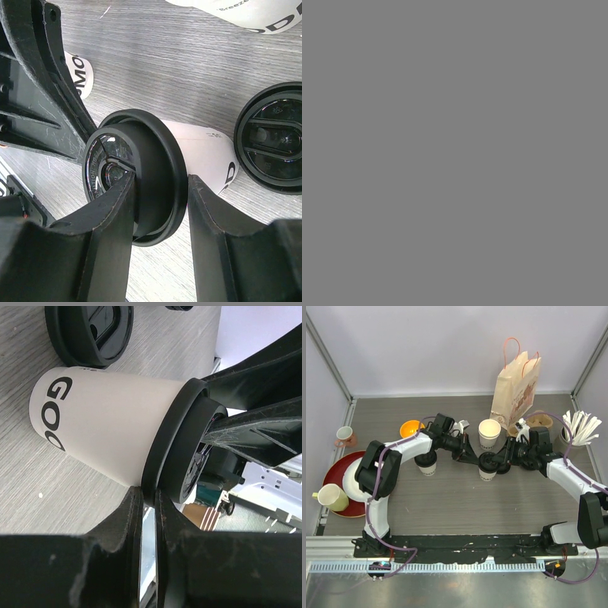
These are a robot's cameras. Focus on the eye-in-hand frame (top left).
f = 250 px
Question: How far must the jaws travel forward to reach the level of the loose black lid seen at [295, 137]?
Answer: 4.1 centimetres

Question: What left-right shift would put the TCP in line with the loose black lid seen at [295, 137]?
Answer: right 9.8 centimetres

